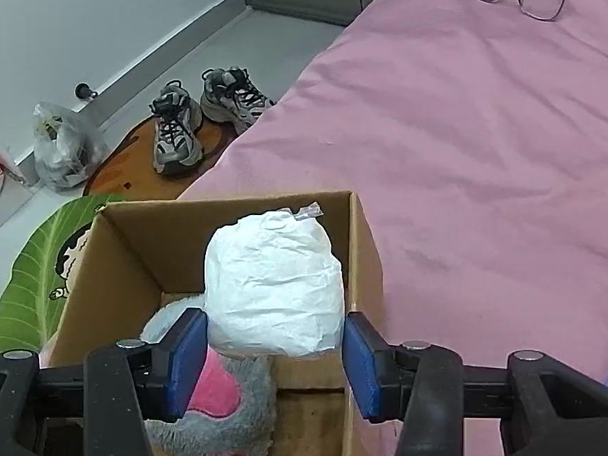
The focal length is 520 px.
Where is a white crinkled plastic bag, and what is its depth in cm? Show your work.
Pixel: (273, 272)
Endpoints: (264, 214), (280, 353)
Apparent span = sqrt((280 - 264)^2 + (353 - 214)^2) = 140 px
Physical span: about 3.9 cm
Distance = focal length * physical span / apparent span = 520 * 3.9 / 140 = 14.5 cm
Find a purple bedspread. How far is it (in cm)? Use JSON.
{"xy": [544, 178], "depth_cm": 35.5}
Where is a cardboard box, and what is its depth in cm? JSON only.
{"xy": [145, 251], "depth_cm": 32.9}
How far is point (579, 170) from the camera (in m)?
0.350
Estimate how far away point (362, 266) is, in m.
0.249
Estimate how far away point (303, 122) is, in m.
0.456
